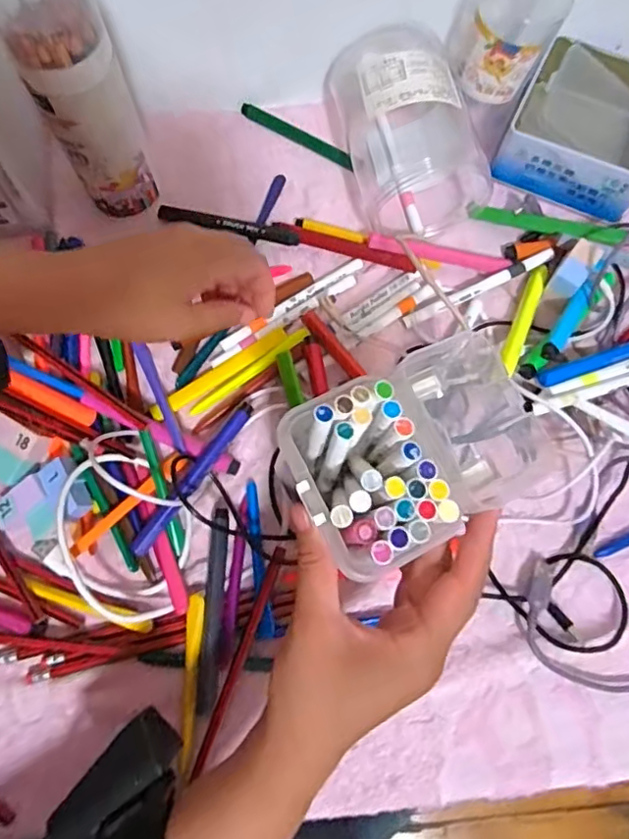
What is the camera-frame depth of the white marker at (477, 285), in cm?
46.1
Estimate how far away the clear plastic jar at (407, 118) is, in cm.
46.7
